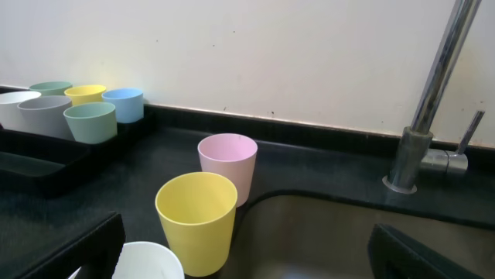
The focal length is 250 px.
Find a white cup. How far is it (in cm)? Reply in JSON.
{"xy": [148, 262], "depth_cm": 23.4}
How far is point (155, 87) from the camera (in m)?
0.543
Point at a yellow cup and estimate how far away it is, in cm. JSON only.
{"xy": [196, 198], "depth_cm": 27.2}
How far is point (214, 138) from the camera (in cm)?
34.2
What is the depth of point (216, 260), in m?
0.250
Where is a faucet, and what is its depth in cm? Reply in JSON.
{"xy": [413, 150], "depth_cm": 34.8}
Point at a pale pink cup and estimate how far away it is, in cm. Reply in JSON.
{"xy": [227, 150], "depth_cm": 35.4}
